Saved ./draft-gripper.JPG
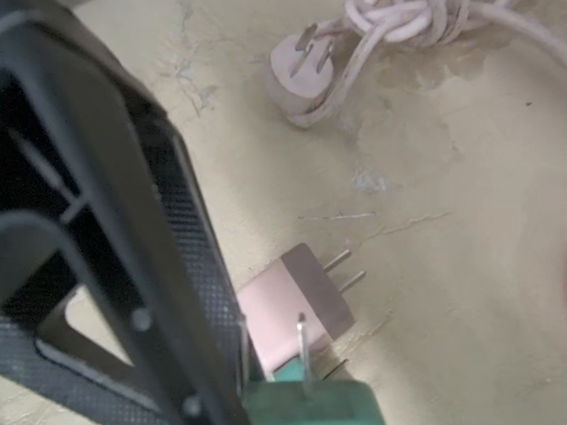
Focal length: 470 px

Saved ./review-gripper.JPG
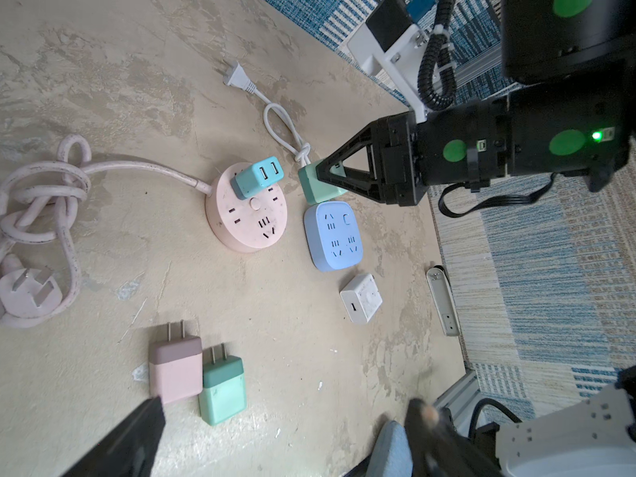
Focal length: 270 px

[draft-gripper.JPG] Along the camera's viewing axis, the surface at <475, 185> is 23.9 cm out.
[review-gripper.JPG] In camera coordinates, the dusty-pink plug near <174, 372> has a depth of 21.8 cm.
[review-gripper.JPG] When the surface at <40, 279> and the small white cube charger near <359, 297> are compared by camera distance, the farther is the small white cube charger near <359, 297>.
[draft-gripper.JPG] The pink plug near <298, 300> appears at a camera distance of 20.7 cm.
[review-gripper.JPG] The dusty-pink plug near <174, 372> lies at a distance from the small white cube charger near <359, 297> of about 27.5 cm.
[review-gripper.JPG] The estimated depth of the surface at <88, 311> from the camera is 20.1 cm.
